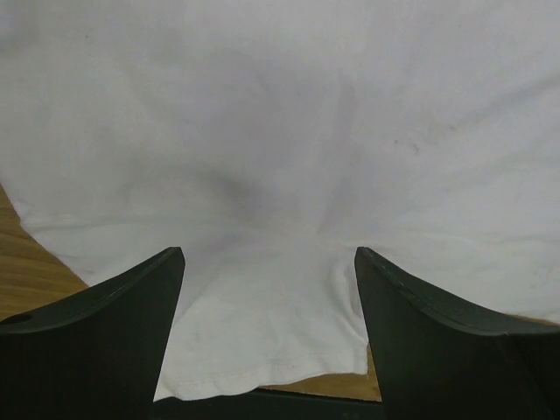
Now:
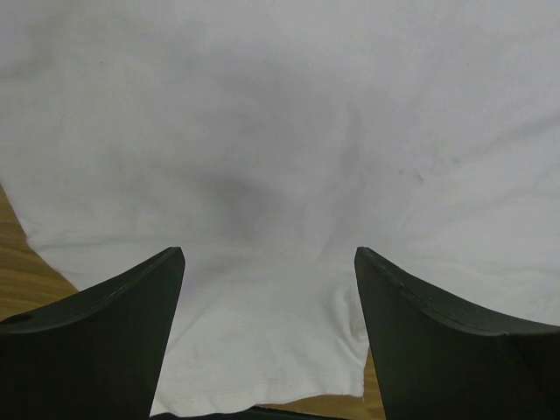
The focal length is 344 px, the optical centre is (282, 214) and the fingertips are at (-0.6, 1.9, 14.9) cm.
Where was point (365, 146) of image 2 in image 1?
[359, 119]
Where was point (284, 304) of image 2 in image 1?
[284, 282]
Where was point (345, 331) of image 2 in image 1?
[346, 307]
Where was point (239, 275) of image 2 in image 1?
[238, 253]
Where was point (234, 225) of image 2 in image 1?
[231, 203]
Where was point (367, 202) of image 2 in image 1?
[364, 174]
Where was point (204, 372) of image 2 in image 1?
[206, 354]
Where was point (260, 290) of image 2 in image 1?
[259, 268]
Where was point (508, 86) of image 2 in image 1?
[502, 48]
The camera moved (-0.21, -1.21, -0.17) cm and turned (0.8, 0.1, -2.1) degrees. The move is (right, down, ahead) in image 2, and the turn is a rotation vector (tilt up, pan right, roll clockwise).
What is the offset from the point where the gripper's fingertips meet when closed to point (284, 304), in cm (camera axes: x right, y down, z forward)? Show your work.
Same point in image 1: (284, 282)
Lens distortion: small
With the camera's turn undone = (284, 282) rotated by (-0.8, -0.1, 2.1) degrees = (281, 287)
Shift in y = 287 - 304 = -17 px
Pixels from centre = 287 - 214 = 73 px
Depth = (focal length * move down - pixels from centre * move ahead) / shift = (344 * (-1.21) - 73 * (-0.17)) / (-17) = (-416.24 - (-12.41)) / (-17) = -403.83 / (-17) = 23.8 cm
Right of the camera = (x - centre x) * depth / focal length = (284 - 282) * 23.8 / 344 = 0.1 cm
Down from the camera = (y - centre y) * depth / focal length = (304 - 214) * 23.8 / 344 = 6.2 cm
From the fingertips = (right, down, depth) - fingertips = (0.1, 6.2, 23.8) - (-0.6, 1.9, 14.9) = (0.7, 4.3, 8.9) cm
Between the fingers? no
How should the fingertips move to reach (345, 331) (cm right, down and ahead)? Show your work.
Same point in image 1: (346, 307)
Lens distortion: small
With the camera's turn undone = (346, 307) rotated by (-0.8, -0.1, 2.1) degrees = (342, 314)
Shift in y = 314 - 331 = -17 px
Pixels from centre = 314 - 214 = 100 px
Depth = (focal length * move down - pixels from centre * move ahead) / shift = (344 * (-1.21) - 100 * (-0.17)) / (-17) = (-416.24 - (-17)) / (-17) = -399.24 / (-17) = 23.5 cm
Right of the camera = (x - centre x) * depth / focal length = (345 - 282) * 23.5 / 344 = 4.3 cm
Down from the camera = (y - centre y) * depth / focal length = (331 - 214) * 23.5 / 344 = 8.0 cm
From the fingertips = (right, down, depth) - fingertips = (4.3, 8.0, 23.5) - (-0.6, 1.9, 14.9) = (4.9, 6.1, 8.6) cm
Between the fingers? no
